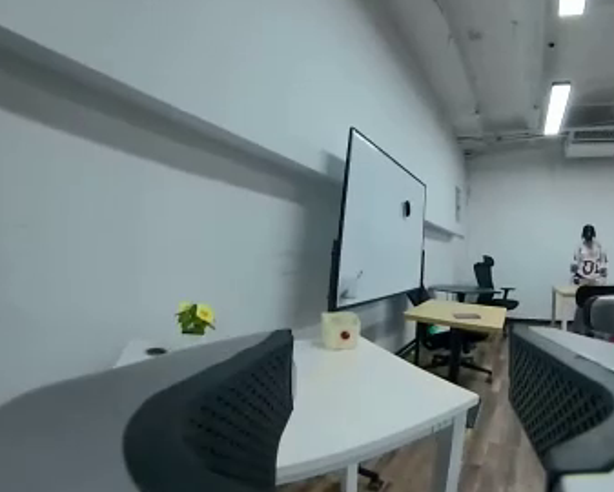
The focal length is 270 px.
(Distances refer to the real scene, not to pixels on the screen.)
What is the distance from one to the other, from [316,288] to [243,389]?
161.9 cm

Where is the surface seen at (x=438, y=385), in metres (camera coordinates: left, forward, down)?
(-0.319, 0.658, 0.389)

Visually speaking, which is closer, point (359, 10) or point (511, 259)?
point (359, 10)

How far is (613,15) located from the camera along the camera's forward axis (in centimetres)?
92.3

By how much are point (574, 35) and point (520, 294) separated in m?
4.200

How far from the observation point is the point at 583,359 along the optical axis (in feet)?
0.180

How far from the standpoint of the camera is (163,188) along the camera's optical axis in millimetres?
1007

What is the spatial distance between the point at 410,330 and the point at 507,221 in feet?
10.032

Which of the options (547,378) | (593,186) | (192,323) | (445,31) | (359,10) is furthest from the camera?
(593,186)

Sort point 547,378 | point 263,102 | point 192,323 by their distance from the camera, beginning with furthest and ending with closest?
point 263,102 > point 192,323 > point 547,378

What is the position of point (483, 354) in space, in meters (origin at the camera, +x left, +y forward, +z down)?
(-1.920, 2.709, 1.364)

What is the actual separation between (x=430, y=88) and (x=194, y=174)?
123.97 inches

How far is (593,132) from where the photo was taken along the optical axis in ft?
8.234

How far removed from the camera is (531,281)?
377.5cm

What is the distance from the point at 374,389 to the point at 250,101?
3.542 ft

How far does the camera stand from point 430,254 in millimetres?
3370

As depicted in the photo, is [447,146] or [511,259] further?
[511,259]

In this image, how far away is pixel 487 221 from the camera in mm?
4354

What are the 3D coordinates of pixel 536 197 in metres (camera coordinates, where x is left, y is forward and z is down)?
(-4.041, 3.707, -0.740)

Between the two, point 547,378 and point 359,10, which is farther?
point 359,10

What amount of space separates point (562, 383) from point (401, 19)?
293.9 cm

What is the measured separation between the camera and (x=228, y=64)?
0.938 meters

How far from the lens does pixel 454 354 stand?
6.082 feet
